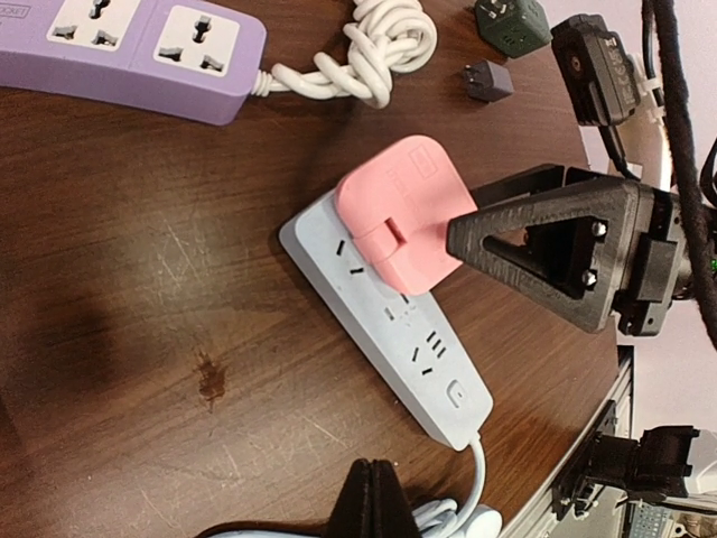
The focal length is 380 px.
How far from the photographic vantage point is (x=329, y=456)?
193 millimetres

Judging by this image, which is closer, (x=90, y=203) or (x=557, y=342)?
(x=90, y=203)

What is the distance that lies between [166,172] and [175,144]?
1.5cm

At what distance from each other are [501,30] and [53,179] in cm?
37.5

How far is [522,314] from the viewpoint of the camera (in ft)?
1.03

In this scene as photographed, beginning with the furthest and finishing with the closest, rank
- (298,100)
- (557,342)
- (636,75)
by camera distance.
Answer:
(557,342)
(298,100)
(636,75)

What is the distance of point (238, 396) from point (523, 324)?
0.25 metres

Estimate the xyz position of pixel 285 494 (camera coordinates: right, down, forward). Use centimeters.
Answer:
(-4.4, 11.4, 17.5)

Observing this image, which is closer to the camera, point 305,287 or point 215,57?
point 215,57

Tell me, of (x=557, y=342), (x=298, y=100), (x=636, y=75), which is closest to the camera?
(x=636, y=75)

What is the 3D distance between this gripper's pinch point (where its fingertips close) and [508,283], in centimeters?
9.9

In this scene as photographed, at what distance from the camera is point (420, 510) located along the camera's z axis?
20.7 centimetres

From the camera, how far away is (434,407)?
20.5cm

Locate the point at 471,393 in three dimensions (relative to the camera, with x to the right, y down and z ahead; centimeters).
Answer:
(6.4, 7.2, 22.3)

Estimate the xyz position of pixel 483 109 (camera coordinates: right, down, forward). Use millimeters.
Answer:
(102, -150, 301)

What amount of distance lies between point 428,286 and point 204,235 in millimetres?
107

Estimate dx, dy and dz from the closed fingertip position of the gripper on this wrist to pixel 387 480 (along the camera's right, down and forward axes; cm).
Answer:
(0.3, -0.7, -1.4)

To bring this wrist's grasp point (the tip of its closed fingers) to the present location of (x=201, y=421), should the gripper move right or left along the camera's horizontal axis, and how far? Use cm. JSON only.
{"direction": "left", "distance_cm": 7.8}

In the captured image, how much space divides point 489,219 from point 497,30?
276 millimetres

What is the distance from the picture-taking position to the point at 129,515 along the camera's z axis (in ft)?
0.42

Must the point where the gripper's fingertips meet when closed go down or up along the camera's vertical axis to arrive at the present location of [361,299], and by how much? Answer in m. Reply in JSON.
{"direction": "up", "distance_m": 0.043}

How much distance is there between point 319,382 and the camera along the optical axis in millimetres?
193

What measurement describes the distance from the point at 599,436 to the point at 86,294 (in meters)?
0.53

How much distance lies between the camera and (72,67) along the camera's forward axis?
103 mm

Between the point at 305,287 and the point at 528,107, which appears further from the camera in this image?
the point at 528,107

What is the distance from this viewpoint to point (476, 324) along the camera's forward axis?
0.27m

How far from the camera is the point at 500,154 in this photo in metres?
0.31
